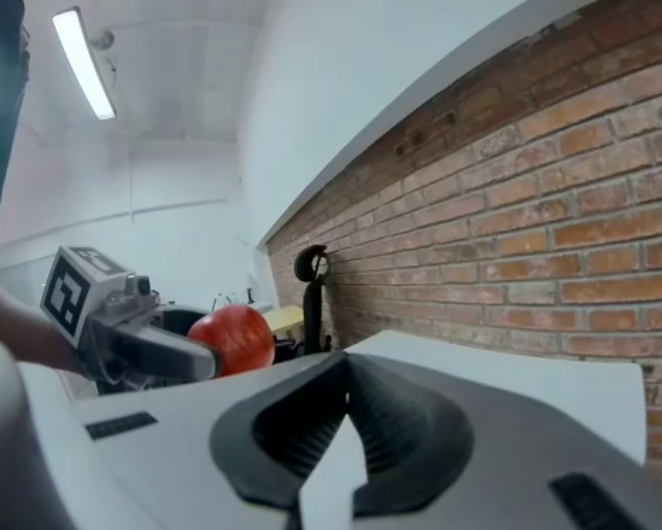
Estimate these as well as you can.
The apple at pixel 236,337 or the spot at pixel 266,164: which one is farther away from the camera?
the spot at pixel 266,164
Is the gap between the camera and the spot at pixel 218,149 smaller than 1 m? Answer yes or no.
no
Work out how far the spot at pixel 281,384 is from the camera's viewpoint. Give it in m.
roughly 0.078 m
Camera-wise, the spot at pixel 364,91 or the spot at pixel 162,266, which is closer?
the spot at pixel 364,91
